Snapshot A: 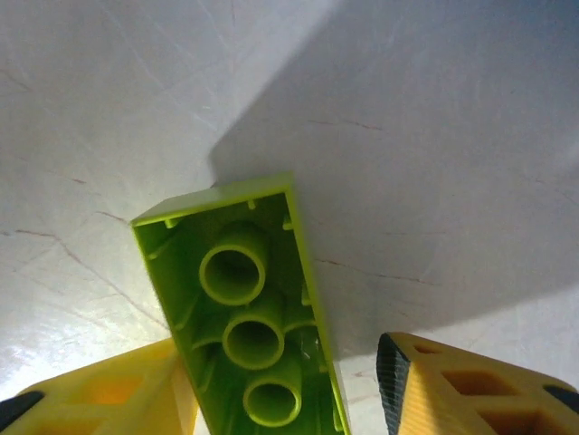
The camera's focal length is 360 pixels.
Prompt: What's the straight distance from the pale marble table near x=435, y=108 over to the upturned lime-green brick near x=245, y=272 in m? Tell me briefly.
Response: ~0.057 m

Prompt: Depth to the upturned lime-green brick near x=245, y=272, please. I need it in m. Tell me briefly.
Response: It's about 0.082 m away.

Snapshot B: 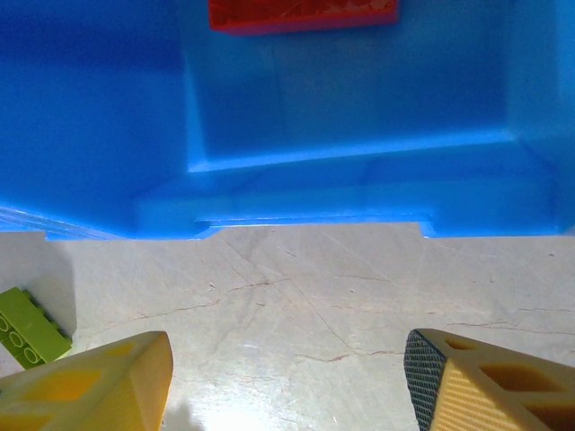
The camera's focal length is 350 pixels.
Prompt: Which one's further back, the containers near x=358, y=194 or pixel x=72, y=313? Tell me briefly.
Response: That would be pixel x=72, y=313.

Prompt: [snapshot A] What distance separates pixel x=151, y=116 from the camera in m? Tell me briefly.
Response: Its depth is about 0.083 m.

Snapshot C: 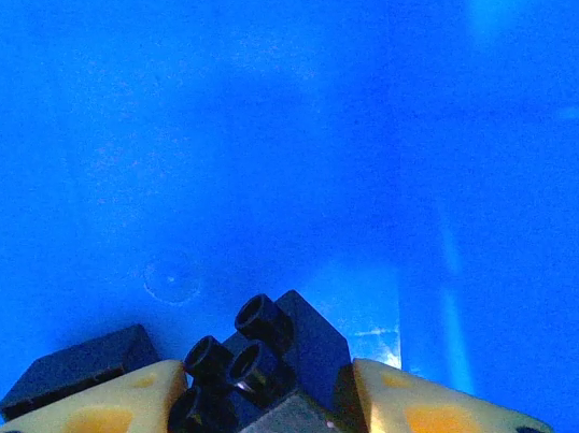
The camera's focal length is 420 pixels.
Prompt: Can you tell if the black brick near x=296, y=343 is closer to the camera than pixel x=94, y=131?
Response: yes

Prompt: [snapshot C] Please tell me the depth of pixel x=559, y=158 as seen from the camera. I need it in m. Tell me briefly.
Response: The depth is 0.121 m.

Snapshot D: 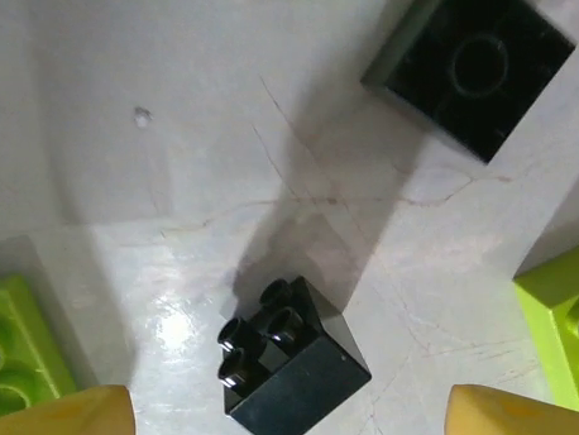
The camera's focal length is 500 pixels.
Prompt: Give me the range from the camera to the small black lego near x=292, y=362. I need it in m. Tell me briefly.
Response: Close to 0.114 m.

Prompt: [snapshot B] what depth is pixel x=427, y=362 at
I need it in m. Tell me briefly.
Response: That's 0.081 m.

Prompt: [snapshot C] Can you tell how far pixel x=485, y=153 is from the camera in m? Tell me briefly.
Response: Roughly 0.117 m.

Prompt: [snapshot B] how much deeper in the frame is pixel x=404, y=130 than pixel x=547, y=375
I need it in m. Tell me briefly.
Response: By about 0.068 m.

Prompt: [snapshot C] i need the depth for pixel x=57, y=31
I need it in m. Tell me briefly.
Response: It's 0.096 m away.

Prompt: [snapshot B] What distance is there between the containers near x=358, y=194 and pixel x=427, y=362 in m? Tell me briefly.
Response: Close to 0.043 m.

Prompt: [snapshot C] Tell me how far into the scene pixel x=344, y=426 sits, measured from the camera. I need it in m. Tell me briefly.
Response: About 0.069 m.

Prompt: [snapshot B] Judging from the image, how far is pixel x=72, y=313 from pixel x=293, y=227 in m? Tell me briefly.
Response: approx 0.194 m

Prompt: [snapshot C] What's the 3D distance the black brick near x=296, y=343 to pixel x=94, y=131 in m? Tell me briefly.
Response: ~0.070 m

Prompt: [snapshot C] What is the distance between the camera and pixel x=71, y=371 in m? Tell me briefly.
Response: Roughly 0.098 m from the viewpoint.

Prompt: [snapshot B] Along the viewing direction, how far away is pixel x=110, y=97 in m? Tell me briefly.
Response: Approximately 0.118 m.

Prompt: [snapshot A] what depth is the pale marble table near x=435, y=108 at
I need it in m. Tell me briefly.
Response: The depth is 0.080 m.

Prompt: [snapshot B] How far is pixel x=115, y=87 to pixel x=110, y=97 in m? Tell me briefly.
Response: I'd say 0.005 m.

